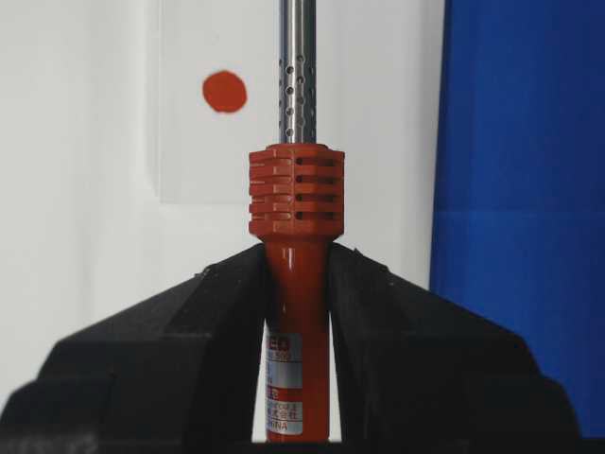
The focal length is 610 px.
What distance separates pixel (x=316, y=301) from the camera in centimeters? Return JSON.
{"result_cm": 15.1}
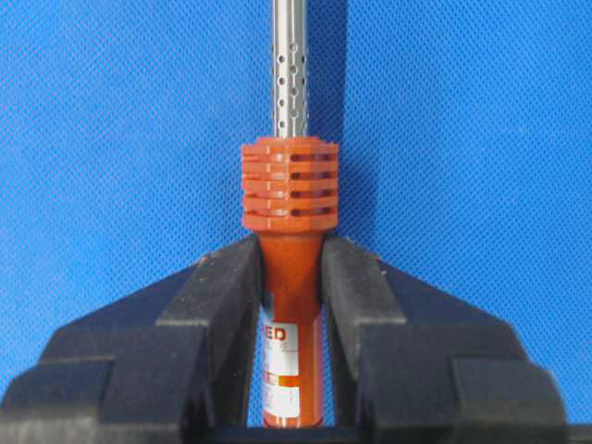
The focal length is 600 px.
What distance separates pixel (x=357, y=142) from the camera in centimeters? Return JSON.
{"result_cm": 16.7}
